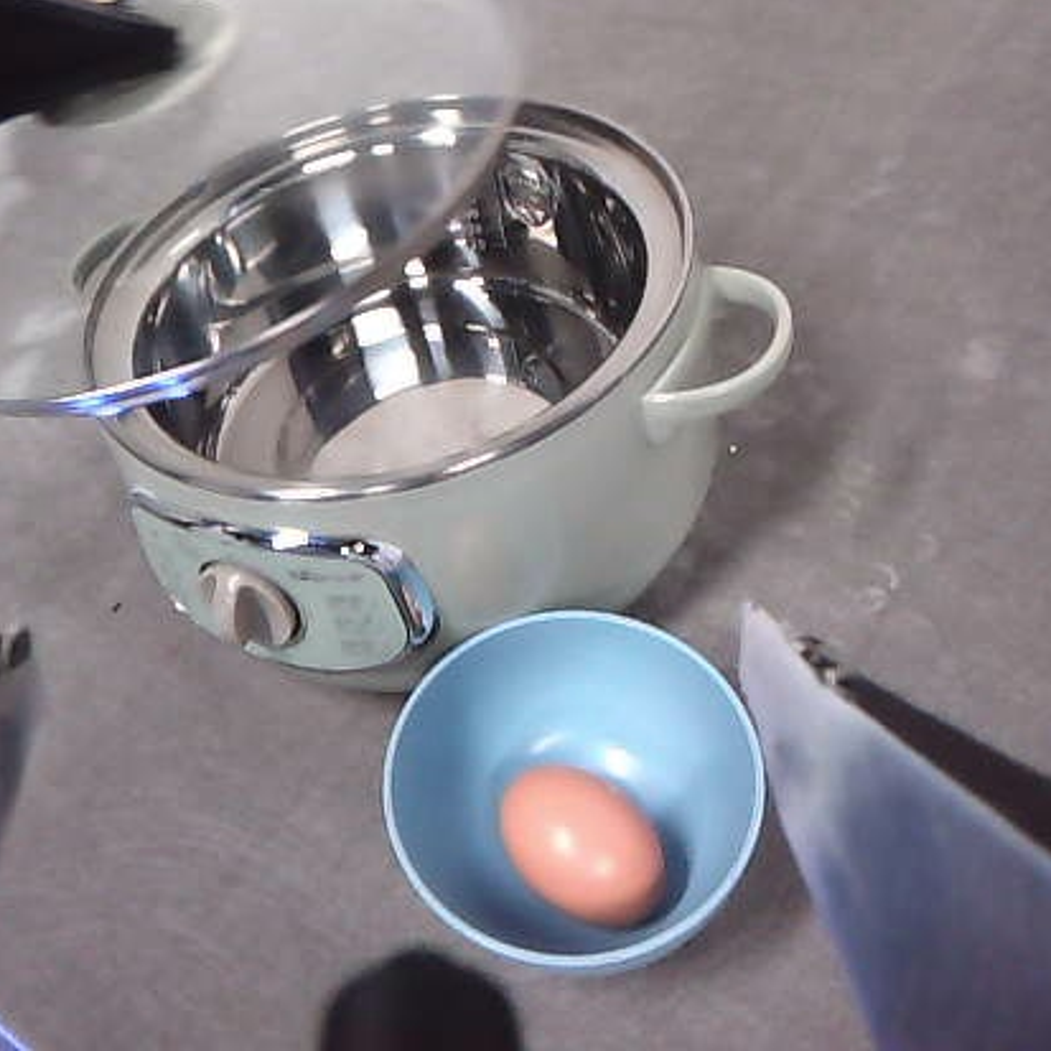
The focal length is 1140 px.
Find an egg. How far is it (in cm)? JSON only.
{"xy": [576, 835], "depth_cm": 36.6}
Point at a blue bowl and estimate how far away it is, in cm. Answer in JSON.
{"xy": [599, 693], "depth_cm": 40.8}
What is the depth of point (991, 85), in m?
0.643
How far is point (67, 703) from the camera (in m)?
0.496
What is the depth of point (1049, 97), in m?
0.625
